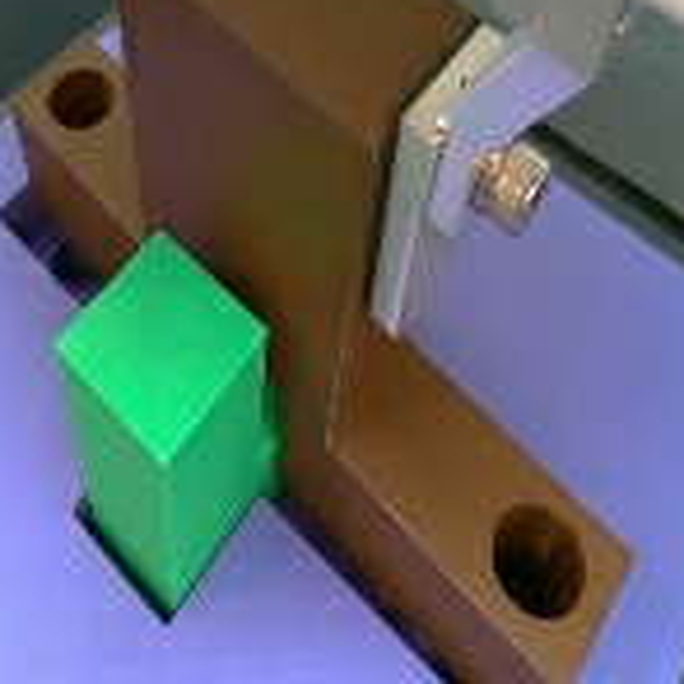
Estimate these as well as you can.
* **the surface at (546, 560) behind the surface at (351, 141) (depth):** 7 cm.
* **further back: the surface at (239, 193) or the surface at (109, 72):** The surface at (109, 72).
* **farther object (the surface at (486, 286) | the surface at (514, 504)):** The surface at (486, 286).
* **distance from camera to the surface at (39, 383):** 19 cm.
